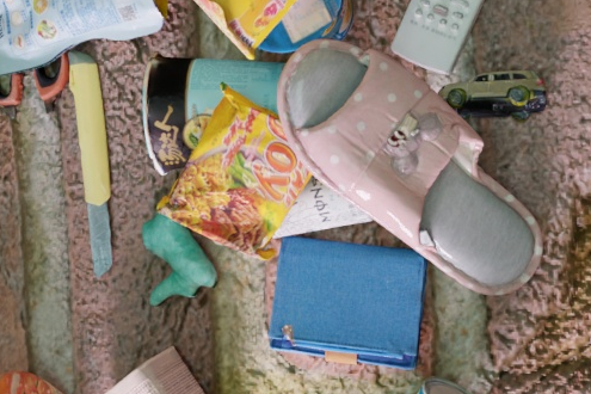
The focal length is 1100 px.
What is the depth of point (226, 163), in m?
0.887
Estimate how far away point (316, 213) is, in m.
0.936
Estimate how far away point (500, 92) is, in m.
0.901
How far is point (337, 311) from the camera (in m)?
0.940
